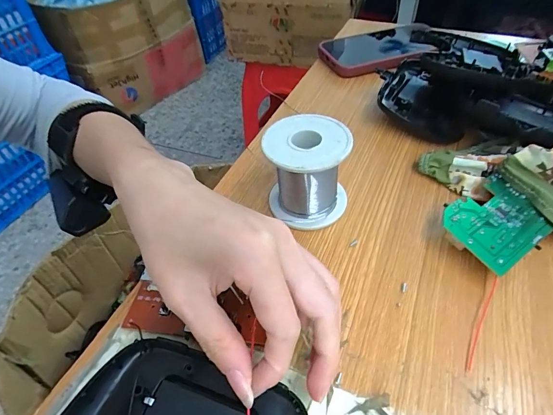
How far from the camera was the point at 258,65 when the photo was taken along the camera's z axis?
1.076m

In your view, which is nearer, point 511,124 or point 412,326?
point 412,326

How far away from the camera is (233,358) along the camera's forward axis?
16.7 cm

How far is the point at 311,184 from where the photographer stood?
25.0cm

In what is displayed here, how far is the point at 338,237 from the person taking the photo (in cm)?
26.6

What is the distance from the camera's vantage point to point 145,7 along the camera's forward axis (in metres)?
1.536

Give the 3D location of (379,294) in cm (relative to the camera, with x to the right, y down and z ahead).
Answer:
(6.9, 5.8, 22.9)

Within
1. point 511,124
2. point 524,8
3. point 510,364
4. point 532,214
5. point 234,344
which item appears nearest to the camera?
point 234,344

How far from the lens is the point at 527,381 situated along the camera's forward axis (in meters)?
0.186

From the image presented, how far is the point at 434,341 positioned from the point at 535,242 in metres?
0.102

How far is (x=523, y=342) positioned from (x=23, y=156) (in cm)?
154.8

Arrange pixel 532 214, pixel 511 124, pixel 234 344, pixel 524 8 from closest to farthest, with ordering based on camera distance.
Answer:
pixel 234 344 < pixel 532 214 < pixel 511 124 < pixel 524 8

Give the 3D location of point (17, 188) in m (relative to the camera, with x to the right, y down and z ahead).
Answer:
(-0.939, -0.069, 1.333)

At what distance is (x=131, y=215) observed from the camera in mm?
187

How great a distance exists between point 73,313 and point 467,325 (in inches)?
25.89

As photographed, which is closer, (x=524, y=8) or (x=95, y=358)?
(x=95, y=358)

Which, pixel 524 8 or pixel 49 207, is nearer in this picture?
pixel 524 8

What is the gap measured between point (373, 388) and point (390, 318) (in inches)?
1.74

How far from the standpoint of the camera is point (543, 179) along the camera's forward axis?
0.243 m

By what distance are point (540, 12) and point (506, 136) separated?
880 mm

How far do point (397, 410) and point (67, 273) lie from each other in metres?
0.594

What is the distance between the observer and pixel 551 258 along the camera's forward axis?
23.9 cm

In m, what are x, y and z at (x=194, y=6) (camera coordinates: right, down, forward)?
(-0.455, -1.120, 1.989)
